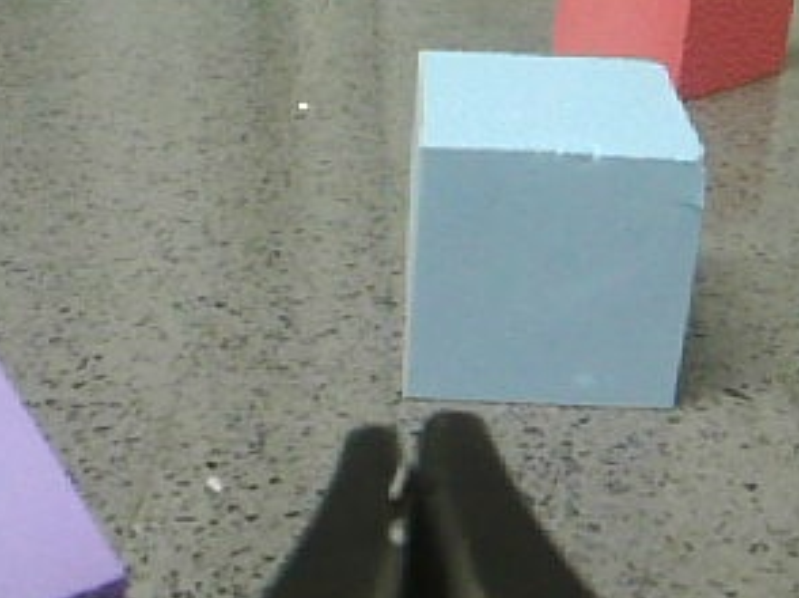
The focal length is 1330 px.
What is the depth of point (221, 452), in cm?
27.2
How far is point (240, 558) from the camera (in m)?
0.24
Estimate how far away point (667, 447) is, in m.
0.28
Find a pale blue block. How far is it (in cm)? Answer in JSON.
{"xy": [561, 167], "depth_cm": 27.0}
